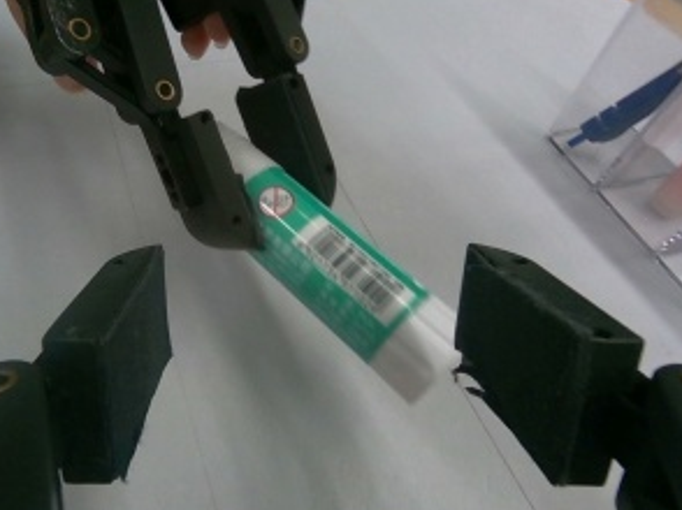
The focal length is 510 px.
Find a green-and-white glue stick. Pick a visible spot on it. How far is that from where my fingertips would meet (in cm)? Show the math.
Where the fingertips would meet: at (308, 281), depth ≈ 11.2 cm
Green-and-white glue stick: at (360, 293), depth ≈ 12.4 cm
Ahead = object depth − fingertip depth = 12.4 − 11.2 = 1.2 cm
Right of the fingertips ≈ 1.4 cm
Down from the fingertips ≈ 0.4 cm
Total distance = √(ahead² + right² + down²) = √(1.2² + 1.4² + 0.4²) = 1.9 cm
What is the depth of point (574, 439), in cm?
7.0
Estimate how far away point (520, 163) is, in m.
0.252
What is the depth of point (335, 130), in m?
0.254
